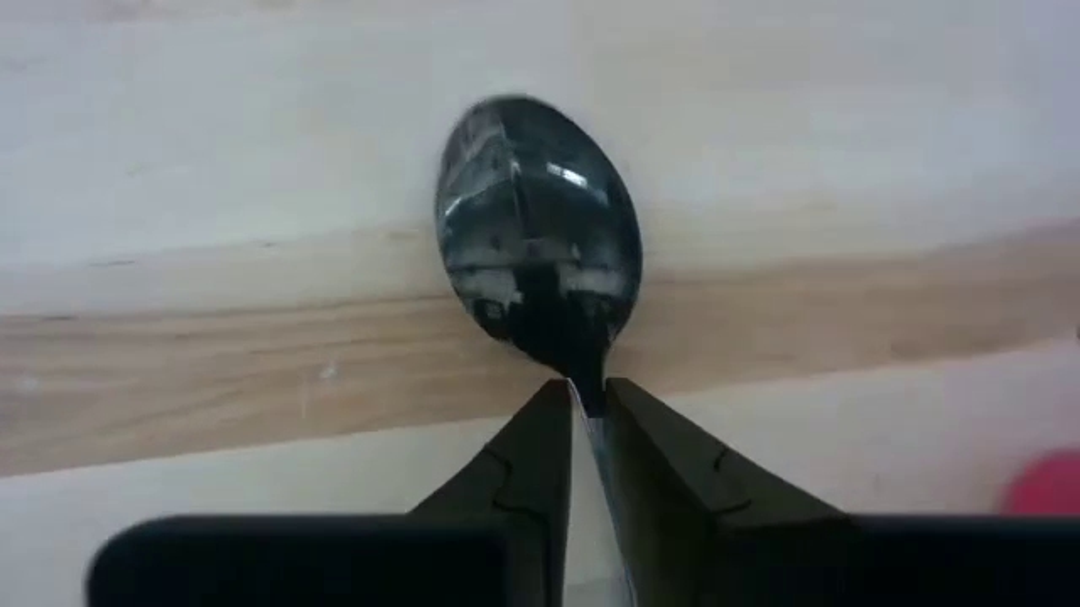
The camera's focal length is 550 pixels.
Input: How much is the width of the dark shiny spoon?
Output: 0.048 m
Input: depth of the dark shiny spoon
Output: 0.101 m
